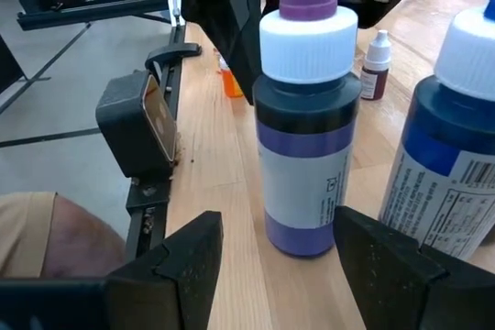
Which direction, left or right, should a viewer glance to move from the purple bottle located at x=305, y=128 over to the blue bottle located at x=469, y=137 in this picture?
right
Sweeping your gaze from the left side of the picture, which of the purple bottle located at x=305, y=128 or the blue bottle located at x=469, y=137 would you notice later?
the blue bottle
